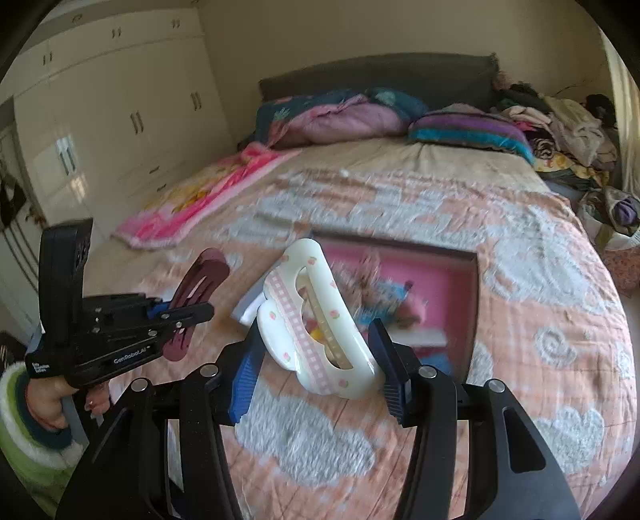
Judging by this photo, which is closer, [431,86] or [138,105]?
[431,86]

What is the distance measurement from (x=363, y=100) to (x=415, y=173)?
801 mm

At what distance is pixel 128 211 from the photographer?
1749 mm

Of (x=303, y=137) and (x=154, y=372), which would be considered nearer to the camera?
(x=154, y=372)

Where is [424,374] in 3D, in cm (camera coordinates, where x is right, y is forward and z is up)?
(3.6, 7.1, -3.7)

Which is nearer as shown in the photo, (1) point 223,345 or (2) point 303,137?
(1) point 223,345

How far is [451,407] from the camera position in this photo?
0.177 ft

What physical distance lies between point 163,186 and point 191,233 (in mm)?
1917

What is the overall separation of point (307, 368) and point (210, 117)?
3.07 meters

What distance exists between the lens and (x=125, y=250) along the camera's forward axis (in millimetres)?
733

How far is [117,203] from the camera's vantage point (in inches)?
64.20

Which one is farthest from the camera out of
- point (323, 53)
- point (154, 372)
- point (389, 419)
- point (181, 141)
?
point (181, 141)

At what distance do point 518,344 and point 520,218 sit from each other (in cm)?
35.7

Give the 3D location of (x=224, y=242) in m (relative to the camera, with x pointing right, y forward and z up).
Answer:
(-0.230, 0.570, 0.050)

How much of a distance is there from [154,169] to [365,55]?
224.2cm

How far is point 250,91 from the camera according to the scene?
214.0cm

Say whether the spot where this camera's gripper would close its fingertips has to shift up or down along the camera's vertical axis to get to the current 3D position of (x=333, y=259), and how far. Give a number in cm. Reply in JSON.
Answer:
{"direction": "up", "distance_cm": 4.3}

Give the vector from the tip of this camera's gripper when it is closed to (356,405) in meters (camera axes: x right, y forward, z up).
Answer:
(0.040, 0.099, -0.116)

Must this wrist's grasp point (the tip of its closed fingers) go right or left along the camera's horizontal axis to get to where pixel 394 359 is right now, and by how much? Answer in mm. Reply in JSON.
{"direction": "right", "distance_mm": 27}

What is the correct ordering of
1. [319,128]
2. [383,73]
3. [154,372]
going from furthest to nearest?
[383,73] → [319,128] → [154,372]

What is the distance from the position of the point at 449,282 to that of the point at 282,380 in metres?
0.27

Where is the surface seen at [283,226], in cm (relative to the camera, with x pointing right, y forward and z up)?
(-8.0, 56.3, 8.4)

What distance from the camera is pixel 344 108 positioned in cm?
117.9

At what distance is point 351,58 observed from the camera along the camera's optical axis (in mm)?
1575

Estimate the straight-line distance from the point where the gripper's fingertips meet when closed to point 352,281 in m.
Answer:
0.21

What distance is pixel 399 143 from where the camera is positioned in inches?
41.67

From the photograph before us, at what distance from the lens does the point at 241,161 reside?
134.8 cm
